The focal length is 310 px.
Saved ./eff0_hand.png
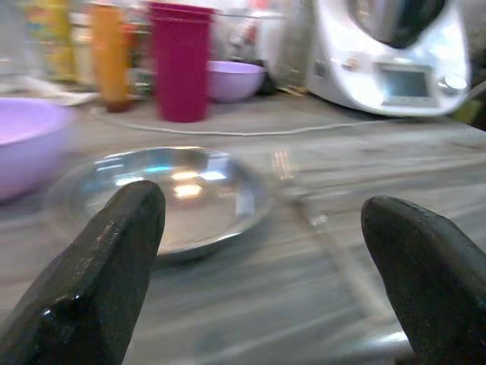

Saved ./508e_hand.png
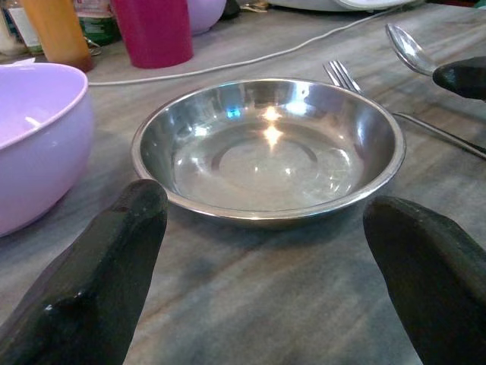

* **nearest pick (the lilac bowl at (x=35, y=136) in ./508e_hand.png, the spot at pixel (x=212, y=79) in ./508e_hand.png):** The lilac bowl at (x=35, y=136) in ./508e_hand.png.
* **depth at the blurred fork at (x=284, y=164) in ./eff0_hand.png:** 366 mm.
